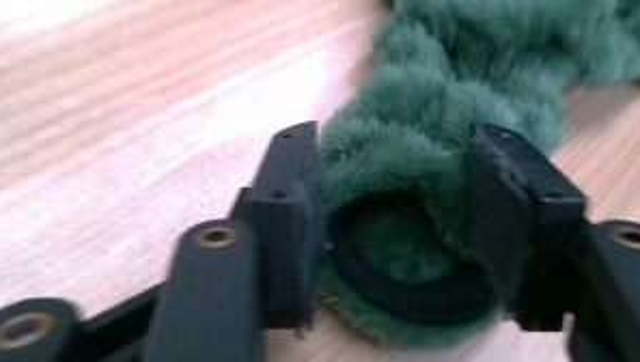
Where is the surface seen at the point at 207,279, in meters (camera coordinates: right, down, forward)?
(-0.015, 0.013, 0.063)

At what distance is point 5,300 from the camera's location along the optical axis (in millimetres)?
90

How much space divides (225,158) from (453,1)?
77 millimetres

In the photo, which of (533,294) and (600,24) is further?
(600,24)

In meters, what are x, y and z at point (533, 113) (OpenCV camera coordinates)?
(0.056, -0.018, 0.119)

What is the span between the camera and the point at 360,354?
0.103 metres

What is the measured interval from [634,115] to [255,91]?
0.141 metres

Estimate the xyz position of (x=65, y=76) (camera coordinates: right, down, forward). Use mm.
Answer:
(-59, -24, 110)

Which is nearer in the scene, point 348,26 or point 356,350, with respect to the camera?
point 356,350

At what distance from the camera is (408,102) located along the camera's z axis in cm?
10.4

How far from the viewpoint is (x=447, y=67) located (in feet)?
0.403

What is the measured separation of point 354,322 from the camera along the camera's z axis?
0.096 metres

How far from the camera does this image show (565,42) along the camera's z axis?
0.449 ft

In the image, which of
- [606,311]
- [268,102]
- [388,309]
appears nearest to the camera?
[606,311]

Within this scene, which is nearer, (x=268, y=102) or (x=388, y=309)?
(x=388, y=309)

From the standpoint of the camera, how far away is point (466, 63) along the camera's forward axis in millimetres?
131

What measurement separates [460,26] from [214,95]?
71 millimetres

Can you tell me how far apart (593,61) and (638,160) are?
42mm

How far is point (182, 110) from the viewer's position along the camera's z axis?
4.53 inches

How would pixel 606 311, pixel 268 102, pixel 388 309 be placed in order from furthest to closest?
pixel 268 102
pixel 388 309
pixel 606 311

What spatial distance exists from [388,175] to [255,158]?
35 mm

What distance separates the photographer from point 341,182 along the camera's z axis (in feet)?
0.324

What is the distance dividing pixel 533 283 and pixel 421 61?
0.063m
